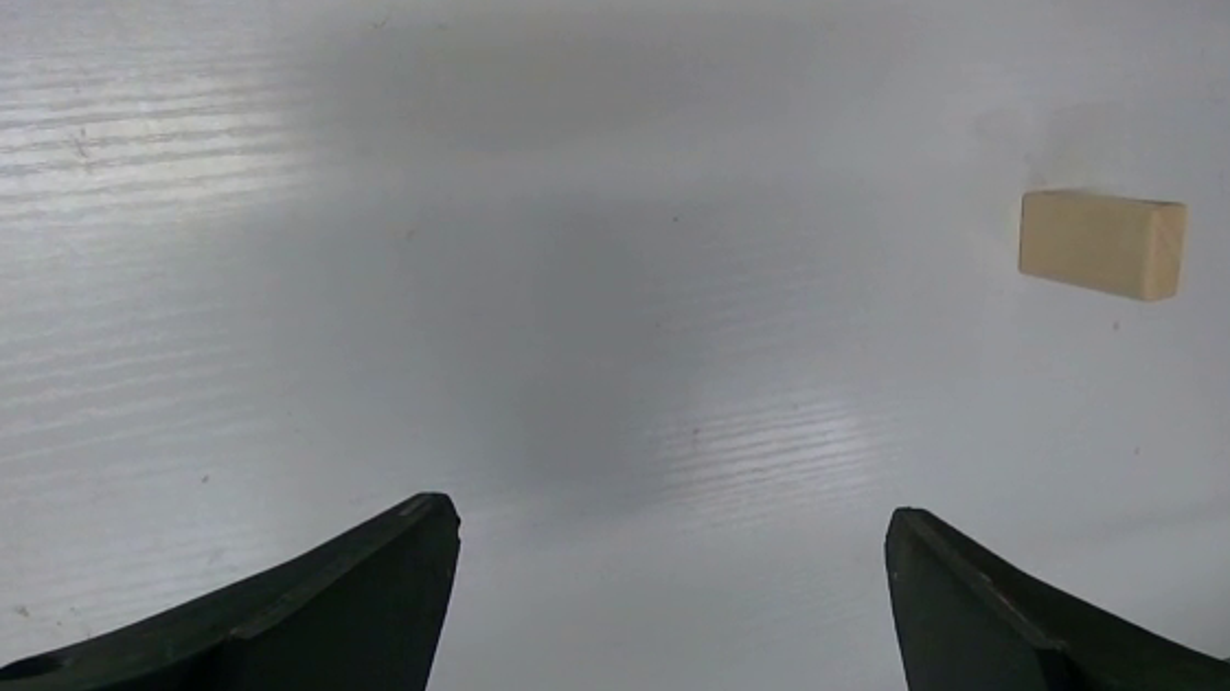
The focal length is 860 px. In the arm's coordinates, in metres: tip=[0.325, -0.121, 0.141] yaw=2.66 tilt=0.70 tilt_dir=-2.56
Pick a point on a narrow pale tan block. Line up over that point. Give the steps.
Narrow pale tan block: at (1088, 240)
Spot straight below the gripper: (522, 366)
Error right in the picture ≈ 0.186 m
Error up in the picture ≈ 0.037 m
Picture right, in the arm's axes = (cos(yaw), sin(yaw)) = (cos(2.66), sin(2.66)) = (-0.886, 0.463)
Picture up, in the arm's axes = (-sin(yaw), cos(yaw)) = (-0.463, -0.886)
Move = error right × picture right + error up × picture up = 0.186 × (-0.886, 0.463) + 0.037 × (-0.463, -0.886) = (-0.182, 0.053) m
Goal = tip + move = (0.325, -0.121) + (-0.182, 0.053) = (0.143, -0.068) m
Length of the move = √((-0.182)² + 0.053²) = 0.190 m
Lined up already (within 0.02 m)? 0.190 ≥ 0.02, so no
